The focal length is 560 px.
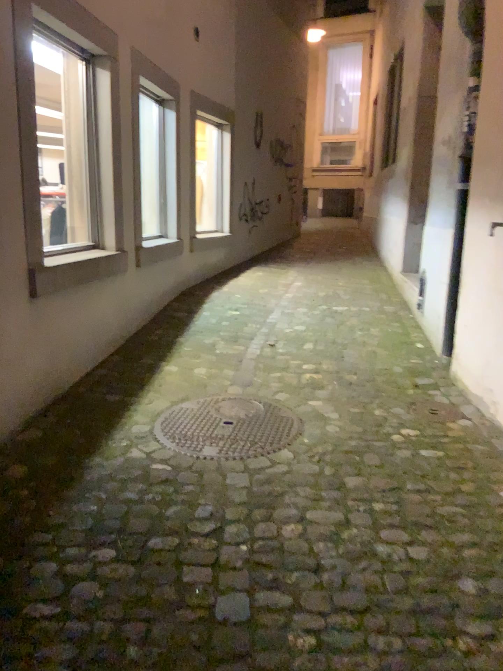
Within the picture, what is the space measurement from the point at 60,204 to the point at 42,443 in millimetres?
1459

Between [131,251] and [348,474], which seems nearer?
[348,474]

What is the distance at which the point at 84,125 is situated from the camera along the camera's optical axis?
3.50 meters

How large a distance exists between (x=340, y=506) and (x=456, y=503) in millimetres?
424

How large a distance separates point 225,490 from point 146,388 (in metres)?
1.13

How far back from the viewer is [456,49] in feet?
11.5

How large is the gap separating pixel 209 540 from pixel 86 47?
2.69 meters

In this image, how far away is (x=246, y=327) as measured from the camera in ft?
13.7

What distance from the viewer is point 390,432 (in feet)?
8.44

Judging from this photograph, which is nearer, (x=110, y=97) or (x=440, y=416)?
(x=440, y=416)

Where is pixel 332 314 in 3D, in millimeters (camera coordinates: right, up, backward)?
(666, 110, -4512)

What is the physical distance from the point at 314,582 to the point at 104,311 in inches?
89.8

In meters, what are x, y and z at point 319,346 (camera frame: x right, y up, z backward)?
(0.47, -0.12, -3.77)

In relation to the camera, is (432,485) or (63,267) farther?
(63,267)

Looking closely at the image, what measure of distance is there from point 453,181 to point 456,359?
1067mm

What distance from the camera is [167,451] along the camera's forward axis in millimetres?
2410

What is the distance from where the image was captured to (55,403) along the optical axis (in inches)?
112

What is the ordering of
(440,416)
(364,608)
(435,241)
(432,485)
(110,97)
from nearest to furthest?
(364,608) → (432,485) → (440,416) → (110,97) → (435,241)

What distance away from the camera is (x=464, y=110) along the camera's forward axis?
3137 millimetres

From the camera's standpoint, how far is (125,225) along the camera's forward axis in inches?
145

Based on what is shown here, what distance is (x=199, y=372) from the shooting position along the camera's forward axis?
3328mm

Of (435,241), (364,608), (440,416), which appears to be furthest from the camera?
(435,241)

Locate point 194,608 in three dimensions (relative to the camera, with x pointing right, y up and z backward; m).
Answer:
(-0.16, -0.78, -1.56)
